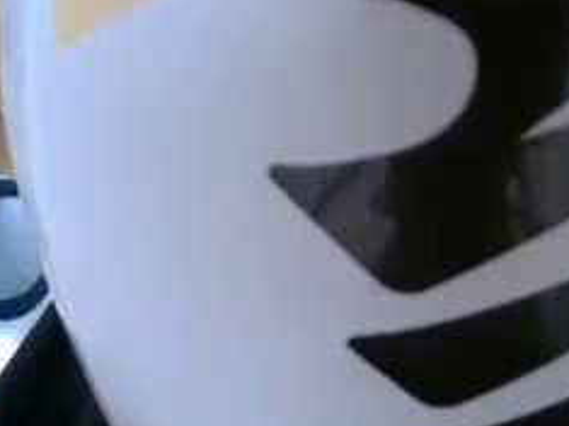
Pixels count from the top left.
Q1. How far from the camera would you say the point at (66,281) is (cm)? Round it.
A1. Roughly 7 centimeters from the viewpoint.

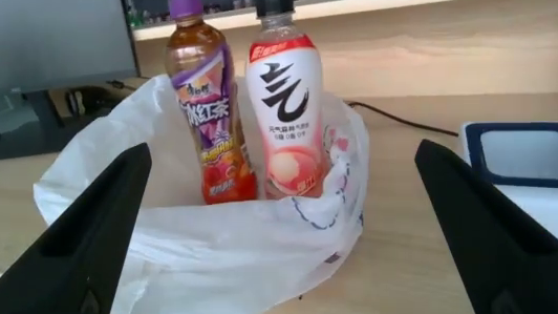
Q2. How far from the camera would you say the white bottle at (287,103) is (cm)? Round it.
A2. Roughly 29 centimeters from the viewpoint.

